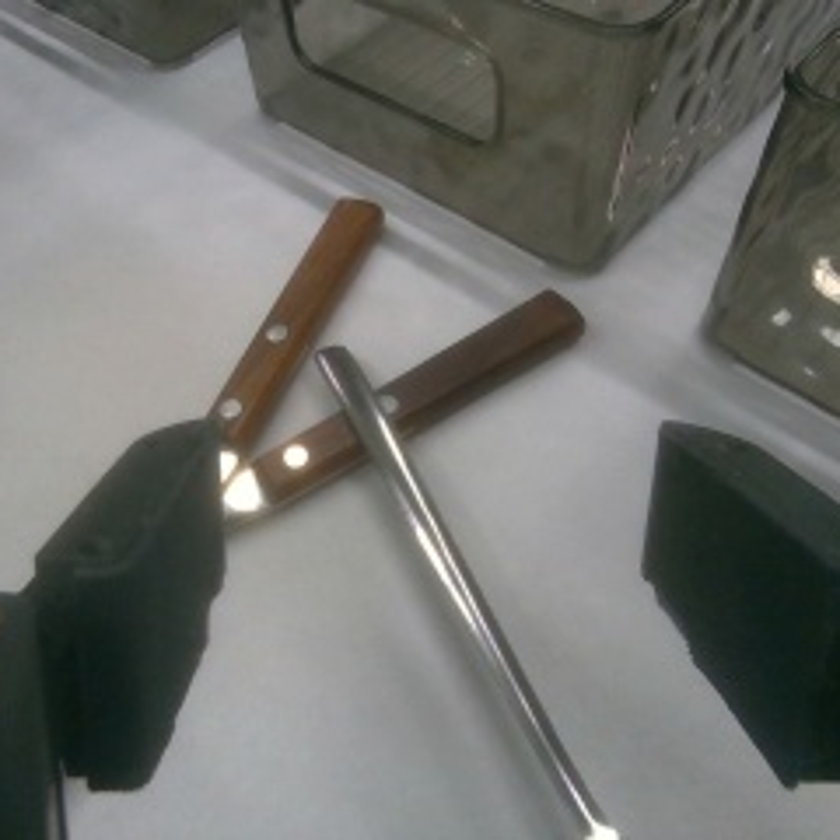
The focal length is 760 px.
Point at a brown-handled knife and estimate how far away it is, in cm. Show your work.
Location: (313, 292)
Endpoints: (263, 320), (311, 349)
Apparent size = sqrt((311 - 263)^2 + (349 - 320)^2) = 56 px
Real size: about 1.6 cm
Depth = focal length * real size / apparent size = 760 * 1.6 / 56 = 21.7 cm
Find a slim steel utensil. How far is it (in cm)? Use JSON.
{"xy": [337, 365], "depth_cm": 20.5}
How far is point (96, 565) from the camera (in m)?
0.07
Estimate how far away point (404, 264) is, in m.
0.24
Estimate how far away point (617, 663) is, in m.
0.16
